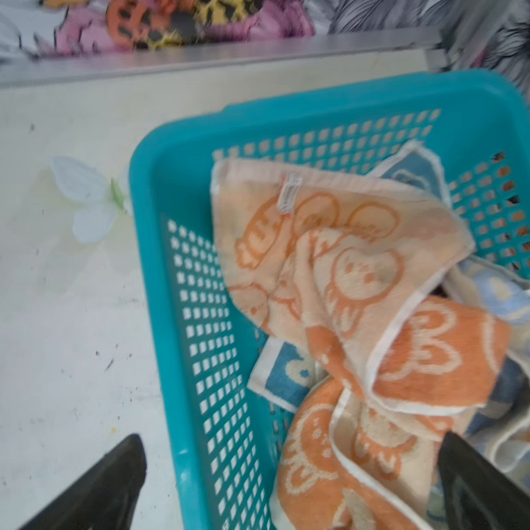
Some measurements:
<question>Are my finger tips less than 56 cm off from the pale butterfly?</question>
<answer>yes</answer>
